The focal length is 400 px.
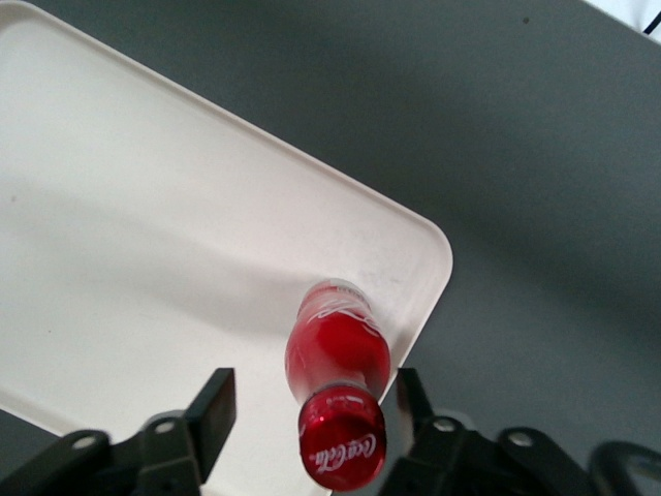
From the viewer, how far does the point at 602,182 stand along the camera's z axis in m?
0.32

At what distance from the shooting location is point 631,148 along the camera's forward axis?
31.5 centimetres

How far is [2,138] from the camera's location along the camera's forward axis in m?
0.29

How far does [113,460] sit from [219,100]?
0.841ft

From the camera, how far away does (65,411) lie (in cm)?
29.9

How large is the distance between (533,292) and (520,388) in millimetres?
78

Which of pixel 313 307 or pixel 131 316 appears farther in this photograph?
pixel 131 316

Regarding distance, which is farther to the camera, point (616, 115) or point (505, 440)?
point (616, 115)

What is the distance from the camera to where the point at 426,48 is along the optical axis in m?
0.30

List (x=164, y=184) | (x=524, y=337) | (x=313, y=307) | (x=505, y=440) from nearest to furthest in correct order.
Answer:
1. (x=505, y=440)
2. (x=313, y=307)
3. (x=164, y=184)
4. (x=524, y=337)

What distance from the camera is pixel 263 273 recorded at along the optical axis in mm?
302

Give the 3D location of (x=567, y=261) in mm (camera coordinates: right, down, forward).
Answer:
(186, 11, 316)

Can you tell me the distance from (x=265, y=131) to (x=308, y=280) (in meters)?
0.12

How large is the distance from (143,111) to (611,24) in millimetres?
367

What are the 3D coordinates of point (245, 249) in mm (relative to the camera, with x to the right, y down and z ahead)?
(-68, 1, 301)

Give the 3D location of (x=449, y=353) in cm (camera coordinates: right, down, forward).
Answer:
(9.1, 8.4, 31.5)

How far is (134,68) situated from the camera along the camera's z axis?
29.0 cm

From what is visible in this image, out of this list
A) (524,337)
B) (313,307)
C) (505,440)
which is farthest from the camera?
(524,337)

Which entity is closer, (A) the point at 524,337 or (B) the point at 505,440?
(B) the point at 505,440

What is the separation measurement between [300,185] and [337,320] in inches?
5.83

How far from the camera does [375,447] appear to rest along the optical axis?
0.399 ft

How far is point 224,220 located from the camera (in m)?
0.30

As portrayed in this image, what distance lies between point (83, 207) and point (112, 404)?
151 millimetres
